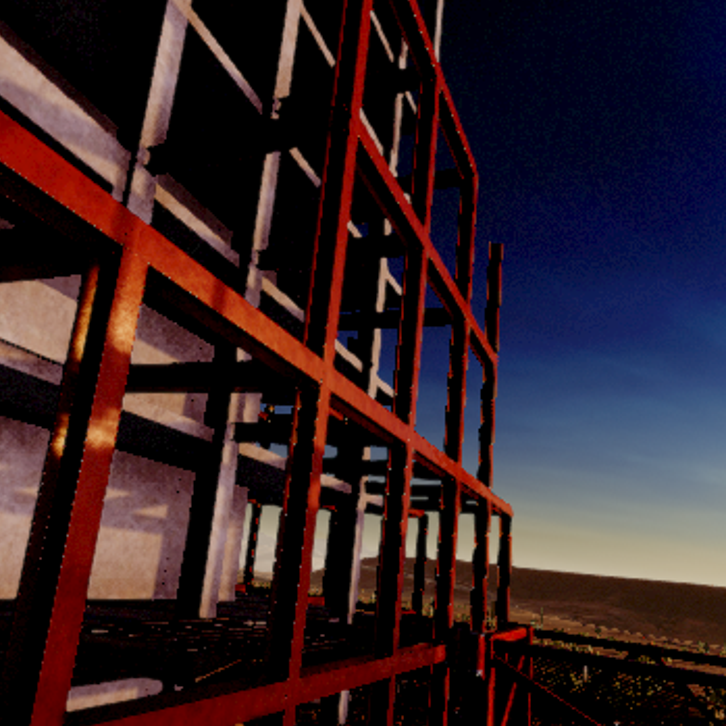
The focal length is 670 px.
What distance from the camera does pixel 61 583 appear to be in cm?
451

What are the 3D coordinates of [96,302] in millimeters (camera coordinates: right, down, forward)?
(-2240, -496, 5379)

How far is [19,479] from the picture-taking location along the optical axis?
1344cm

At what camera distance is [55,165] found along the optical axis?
4603mm

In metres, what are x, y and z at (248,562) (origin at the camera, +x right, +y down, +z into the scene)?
(-5.34, 9.29, 29.95)

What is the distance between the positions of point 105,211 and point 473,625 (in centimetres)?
1681

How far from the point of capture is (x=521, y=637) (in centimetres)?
691

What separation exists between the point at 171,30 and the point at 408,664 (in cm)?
1250

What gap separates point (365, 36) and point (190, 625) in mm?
9951

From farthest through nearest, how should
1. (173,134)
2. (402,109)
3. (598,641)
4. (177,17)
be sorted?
(402,109) > (173,134) > (177,17) > (598,641)

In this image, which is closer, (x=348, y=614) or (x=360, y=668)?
(x=360, y=668)

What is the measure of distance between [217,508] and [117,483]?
4483 mm

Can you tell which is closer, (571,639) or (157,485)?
(571,639)

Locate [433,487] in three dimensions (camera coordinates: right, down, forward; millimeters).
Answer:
(2040, 3807, 20240)

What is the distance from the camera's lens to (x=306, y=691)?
322 inches

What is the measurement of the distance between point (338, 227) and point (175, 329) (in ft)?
34.9

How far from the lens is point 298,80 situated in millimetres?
20731

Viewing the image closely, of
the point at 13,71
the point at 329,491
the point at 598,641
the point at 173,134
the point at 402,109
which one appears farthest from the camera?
the point at 402,109

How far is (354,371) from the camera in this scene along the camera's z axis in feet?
71.9

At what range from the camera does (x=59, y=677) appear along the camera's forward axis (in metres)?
4.45

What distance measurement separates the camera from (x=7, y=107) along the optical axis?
29.7ft

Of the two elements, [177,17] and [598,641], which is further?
[177,17]

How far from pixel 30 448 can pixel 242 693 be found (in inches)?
368
